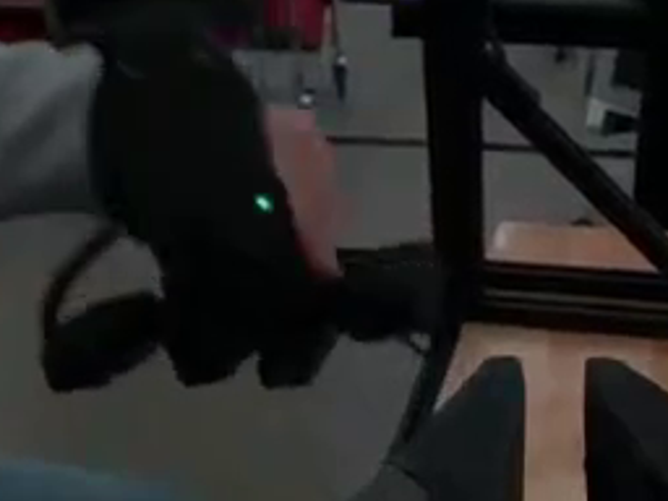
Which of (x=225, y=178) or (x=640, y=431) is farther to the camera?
(x=225, y=178)

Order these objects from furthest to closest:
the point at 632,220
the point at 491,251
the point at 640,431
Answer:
1. the point at 491,251
2. the point at 632,220
3. the point at 640,431

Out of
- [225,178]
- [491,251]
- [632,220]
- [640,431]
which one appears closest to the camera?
[640,431]

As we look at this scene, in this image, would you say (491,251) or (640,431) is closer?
(640,431)

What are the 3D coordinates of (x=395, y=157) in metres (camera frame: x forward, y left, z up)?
(2.797, -0.210, 0.304)

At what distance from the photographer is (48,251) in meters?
2.45

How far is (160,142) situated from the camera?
296mm

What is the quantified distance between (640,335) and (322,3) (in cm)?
269.9

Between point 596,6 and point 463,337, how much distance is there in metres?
0.46

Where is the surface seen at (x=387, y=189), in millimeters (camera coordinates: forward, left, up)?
(2597, -171, 187)

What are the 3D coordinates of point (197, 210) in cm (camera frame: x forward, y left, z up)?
(28.7, 4.3, 1.3)

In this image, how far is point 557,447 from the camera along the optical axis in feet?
1.91

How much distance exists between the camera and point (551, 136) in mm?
618

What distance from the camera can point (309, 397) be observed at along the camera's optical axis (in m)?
1.78

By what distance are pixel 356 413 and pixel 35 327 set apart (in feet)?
2.82

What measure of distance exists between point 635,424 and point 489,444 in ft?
0.05

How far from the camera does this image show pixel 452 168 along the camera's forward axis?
25.99 inches

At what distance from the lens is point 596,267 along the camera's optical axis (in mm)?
769

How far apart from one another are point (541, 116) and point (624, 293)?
0.19 metres

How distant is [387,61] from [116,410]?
7.284ft

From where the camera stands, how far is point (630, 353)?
657 mm

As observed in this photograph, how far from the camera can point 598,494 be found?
0.09 m
